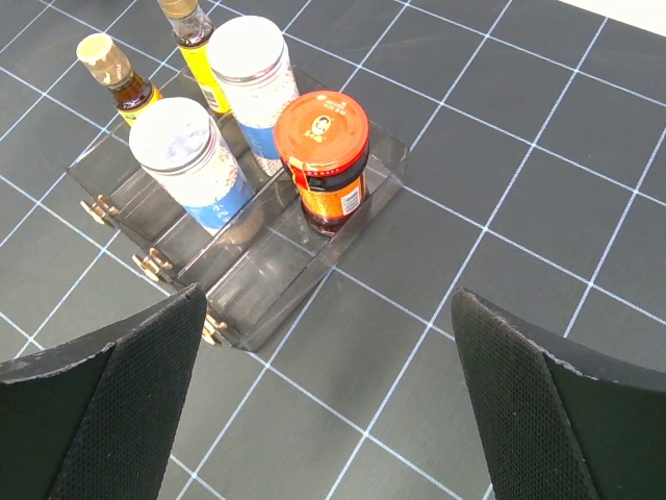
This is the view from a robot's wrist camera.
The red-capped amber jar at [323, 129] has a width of 2.2 inches.
